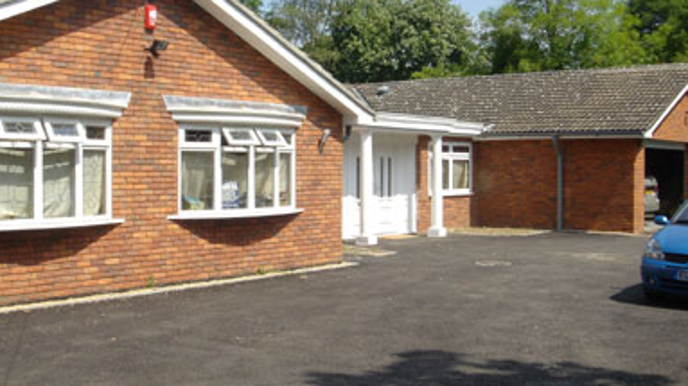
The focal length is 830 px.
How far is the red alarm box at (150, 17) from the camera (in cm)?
1142.2
